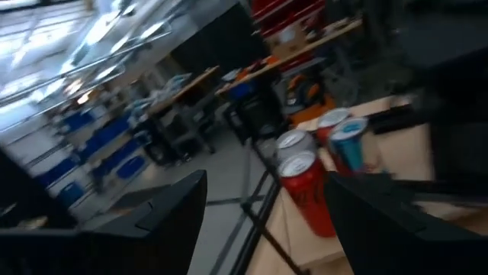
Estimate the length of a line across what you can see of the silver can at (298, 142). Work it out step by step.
Actual size ≈ 6.2 cm
Endpoints: (276, 148), (313, 139)
Size in the image = sqrt((313 - 276)^2 + (148 - 139)^2) = 38 px
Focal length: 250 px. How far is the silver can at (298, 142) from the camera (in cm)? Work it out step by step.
Depth = focal length * actual size / size in the image = 250 * 6.2 / 38 = 40.8 cm
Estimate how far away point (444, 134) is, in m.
0.213
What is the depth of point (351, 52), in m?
3.089
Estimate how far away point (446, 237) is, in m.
0.055
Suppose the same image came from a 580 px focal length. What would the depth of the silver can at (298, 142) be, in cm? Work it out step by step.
Depth = focal length * actual size / size in the image = 580 * 6.2 / 38 = 94.6 cm
